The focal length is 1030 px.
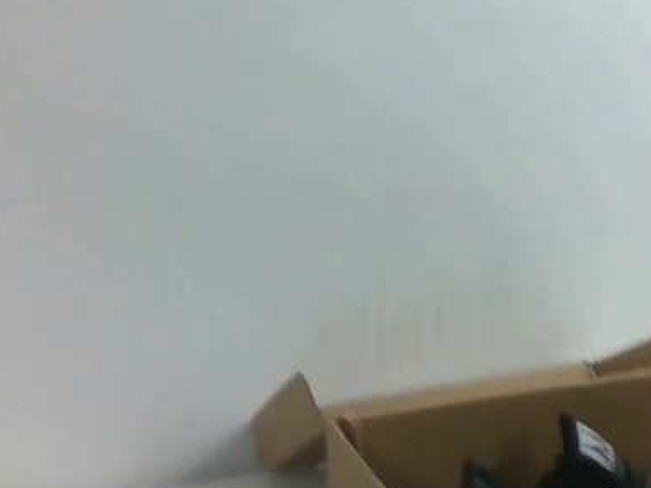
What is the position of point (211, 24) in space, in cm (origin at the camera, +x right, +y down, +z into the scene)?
(-7.6, -14.7, 69.8)

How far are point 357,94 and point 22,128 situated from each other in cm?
23.6

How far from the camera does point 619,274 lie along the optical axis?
90.4 centimetres

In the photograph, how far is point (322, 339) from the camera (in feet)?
2.705

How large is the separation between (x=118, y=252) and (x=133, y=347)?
0.078m

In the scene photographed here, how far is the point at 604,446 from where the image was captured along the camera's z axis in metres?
0.639

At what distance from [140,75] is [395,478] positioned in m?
0.317

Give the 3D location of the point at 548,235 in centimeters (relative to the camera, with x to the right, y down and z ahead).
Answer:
(18.7, -0.7, 86.3)

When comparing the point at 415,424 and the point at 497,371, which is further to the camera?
the point at 497,371

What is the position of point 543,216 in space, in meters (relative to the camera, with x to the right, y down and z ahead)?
(0.181, -0.023, 0.854)

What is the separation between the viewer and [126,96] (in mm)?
697

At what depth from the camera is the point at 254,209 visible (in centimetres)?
76.1

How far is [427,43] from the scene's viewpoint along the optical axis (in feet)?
2.490

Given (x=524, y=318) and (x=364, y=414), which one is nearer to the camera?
(x=364, y=414)

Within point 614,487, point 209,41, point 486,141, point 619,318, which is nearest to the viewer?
point 614,487

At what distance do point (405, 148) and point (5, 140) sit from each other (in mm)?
289

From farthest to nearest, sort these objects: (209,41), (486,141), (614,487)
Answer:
(486,141), (209,41), (614,487)

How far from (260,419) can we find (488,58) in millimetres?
334

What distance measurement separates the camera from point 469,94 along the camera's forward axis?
0.788 metres

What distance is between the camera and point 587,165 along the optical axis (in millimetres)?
851

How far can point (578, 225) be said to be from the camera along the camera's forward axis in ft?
2.856

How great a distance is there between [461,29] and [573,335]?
0.306m

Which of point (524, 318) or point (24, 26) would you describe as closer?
point (24, 26)
